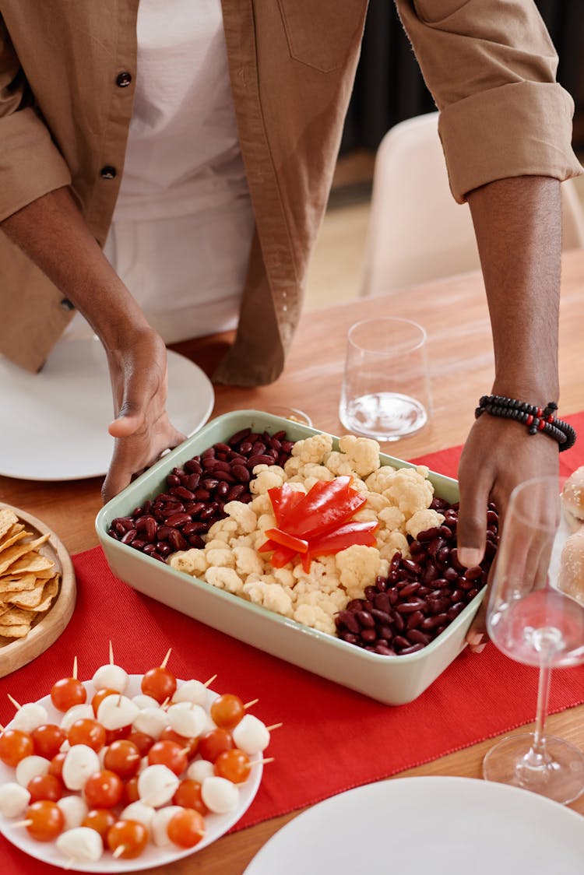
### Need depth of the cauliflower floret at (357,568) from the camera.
About 102.5 cm

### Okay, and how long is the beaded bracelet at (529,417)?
About 7.2 cm

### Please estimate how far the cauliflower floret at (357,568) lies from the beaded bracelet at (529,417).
About 16.1 cm

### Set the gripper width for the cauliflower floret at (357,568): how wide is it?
About 3.7 cm

